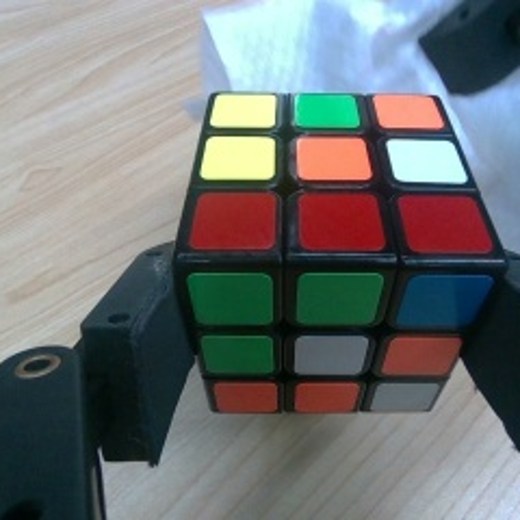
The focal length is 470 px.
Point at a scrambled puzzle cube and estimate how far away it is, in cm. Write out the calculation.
Location: (339, 261)
Opposite edges: (176, 253), (503, 253)
Size in pixels = 503 - 176 = 327 px
True size ~ 5.1 cm
Distance = focal length * true size / size in pixels = 470 * 5.1 / 327 = 7.3 cm
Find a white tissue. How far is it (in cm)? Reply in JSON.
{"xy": [282, 46], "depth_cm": 12.8}
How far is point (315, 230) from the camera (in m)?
0.08
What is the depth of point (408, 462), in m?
0.15
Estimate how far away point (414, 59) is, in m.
0.12
